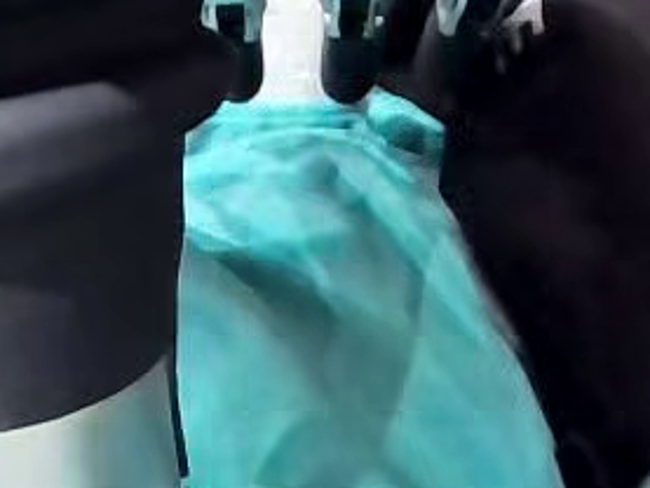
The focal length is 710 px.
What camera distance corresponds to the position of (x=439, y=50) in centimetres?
15.9

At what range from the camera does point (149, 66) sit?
0.175 ft

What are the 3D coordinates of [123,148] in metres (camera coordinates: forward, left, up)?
(0.051, 0.015, 0.007)

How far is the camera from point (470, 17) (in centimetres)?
14.9

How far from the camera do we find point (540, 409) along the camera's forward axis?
0.132 meters

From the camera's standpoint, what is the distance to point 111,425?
60 mm

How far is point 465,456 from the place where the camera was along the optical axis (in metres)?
0.117

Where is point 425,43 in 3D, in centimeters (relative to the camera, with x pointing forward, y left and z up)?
(16.2, -2.2, 4.5)

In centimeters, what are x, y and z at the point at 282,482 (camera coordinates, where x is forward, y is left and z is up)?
(11.6, 0.7, -3.9)

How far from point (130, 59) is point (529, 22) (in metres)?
0.131

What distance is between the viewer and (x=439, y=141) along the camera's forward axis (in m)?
0.172

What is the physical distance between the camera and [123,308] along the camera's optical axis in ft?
0.190

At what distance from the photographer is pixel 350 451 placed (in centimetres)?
11.8
